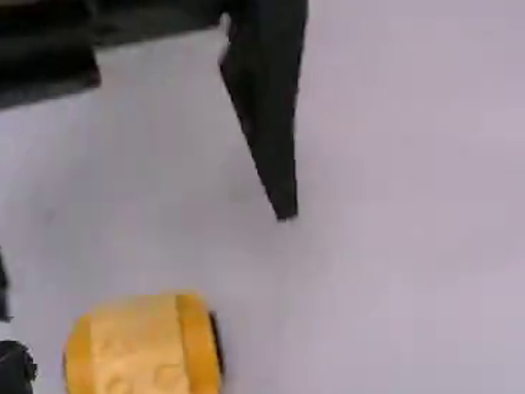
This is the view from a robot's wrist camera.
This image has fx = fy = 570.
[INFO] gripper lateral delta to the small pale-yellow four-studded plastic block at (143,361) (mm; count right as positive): -58
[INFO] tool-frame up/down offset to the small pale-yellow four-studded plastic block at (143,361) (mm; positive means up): -80
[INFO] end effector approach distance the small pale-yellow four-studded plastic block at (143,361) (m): 0.081
